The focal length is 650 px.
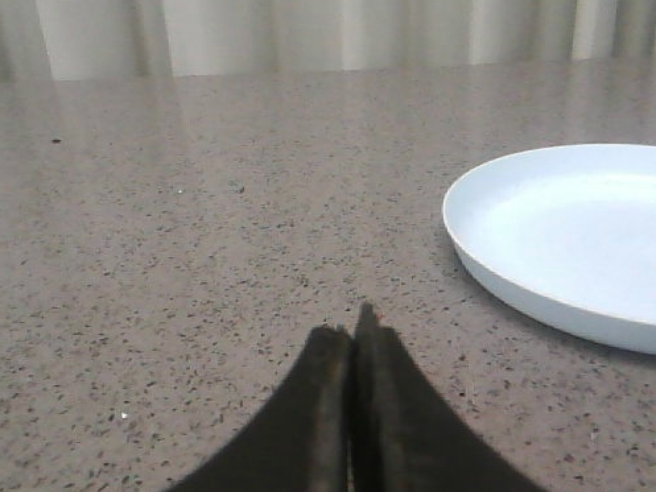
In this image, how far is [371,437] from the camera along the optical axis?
0.295 ft

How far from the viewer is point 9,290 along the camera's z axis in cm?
30.6

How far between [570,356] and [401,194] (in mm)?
166

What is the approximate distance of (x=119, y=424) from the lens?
0.727 feet

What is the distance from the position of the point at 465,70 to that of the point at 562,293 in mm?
435

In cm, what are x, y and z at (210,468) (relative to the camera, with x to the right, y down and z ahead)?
(-1.3, 2.4, 7.3)

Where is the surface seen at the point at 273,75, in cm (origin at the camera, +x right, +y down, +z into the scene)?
(-5.7, -17.8, 67.6)

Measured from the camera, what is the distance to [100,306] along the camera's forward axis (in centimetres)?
28.8

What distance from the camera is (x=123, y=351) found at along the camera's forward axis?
258 millimetres

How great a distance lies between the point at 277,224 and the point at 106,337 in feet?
0.38

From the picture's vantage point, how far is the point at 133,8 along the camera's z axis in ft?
2.26

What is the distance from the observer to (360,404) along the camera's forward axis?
0.10 m

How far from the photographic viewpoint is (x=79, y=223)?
1.211 ft

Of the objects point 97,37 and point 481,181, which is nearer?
point 481,181

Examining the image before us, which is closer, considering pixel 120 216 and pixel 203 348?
pixel 203 348

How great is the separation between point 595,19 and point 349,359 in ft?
2.15

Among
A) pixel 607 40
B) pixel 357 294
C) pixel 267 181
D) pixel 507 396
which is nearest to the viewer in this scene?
pixel 507 396
